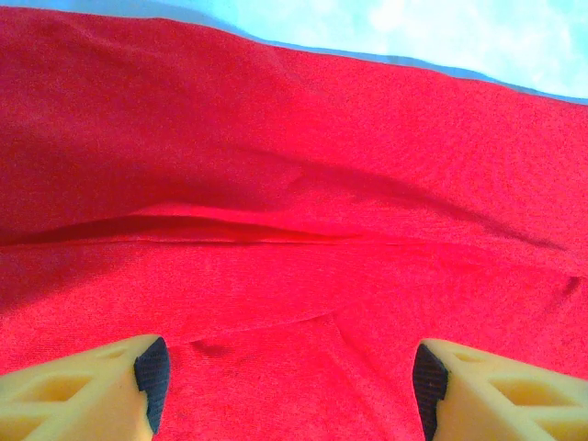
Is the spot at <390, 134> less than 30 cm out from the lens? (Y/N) Y
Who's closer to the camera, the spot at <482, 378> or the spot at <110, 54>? The spot at <482, 378>
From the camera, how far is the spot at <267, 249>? About 15.3 cm
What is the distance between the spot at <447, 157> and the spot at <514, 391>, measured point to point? About 15.3 cm
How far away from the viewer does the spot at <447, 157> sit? About 20.1 cm
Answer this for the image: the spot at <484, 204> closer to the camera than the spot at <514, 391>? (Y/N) N
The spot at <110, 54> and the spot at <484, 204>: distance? About 20.6 cm
